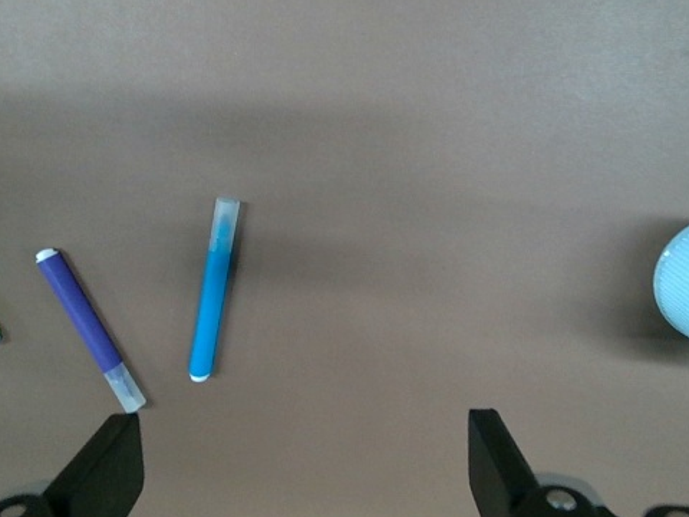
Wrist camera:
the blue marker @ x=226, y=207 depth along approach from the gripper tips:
207 mm
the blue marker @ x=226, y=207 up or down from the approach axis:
up
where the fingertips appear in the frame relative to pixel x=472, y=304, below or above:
below
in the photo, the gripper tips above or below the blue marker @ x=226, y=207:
below
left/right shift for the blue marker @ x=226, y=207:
63 mm left
